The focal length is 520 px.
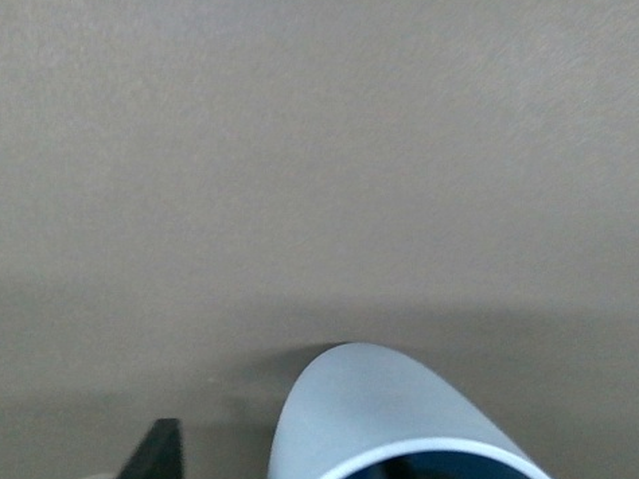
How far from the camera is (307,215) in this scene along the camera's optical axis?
0.666 feet

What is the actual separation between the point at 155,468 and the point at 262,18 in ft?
0.508

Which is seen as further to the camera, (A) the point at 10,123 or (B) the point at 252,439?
(B) the point at 252,439

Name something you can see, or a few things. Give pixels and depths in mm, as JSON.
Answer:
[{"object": "cup", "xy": [363, 411], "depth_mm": 138}]

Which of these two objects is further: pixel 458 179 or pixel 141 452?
pixel 458 179

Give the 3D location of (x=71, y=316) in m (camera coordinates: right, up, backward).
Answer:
(-0.096, -0.030, -0.198)

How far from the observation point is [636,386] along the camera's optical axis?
225 mm

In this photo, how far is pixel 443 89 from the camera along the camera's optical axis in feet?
0.665

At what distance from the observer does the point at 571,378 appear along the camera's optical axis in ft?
0.726

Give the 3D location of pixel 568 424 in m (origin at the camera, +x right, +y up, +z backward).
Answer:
(0.108, -0.081, -0.224)

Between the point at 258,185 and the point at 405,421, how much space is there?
4.23 inches

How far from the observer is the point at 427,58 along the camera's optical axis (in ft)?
0.659

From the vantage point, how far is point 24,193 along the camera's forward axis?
19.2 cm

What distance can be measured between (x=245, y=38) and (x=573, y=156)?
0.136 meters

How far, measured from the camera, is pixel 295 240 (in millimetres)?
204

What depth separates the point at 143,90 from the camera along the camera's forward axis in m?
0.192

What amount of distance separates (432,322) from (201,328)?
9.3 centimetres

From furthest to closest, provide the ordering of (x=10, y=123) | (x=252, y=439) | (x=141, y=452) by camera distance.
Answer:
(x=252, y=439)
(x=10, y=123)
(x=141, y=452)
